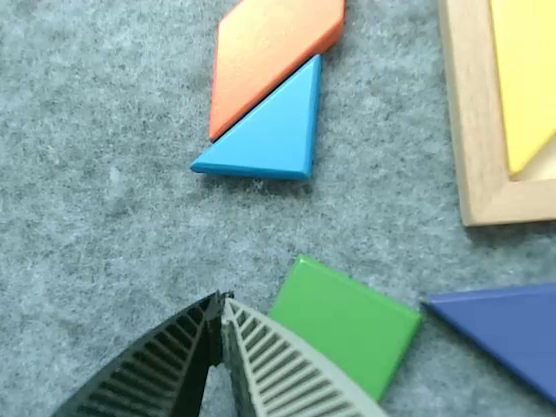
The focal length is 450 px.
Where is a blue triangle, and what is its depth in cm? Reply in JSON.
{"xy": [270, 144], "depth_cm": 12.5}
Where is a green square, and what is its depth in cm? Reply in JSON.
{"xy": [363, 330], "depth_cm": 11.8}
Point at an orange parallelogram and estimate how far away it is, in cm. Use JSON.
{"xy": [268, 37], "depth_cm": 12.6}
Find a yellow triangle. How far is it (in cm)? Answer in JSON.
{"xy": [523, 22], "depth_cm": 11.4}
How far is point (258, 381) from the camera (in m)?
0.092
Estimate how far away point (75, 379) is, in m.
0.141
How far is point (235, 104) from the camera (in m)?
0.128
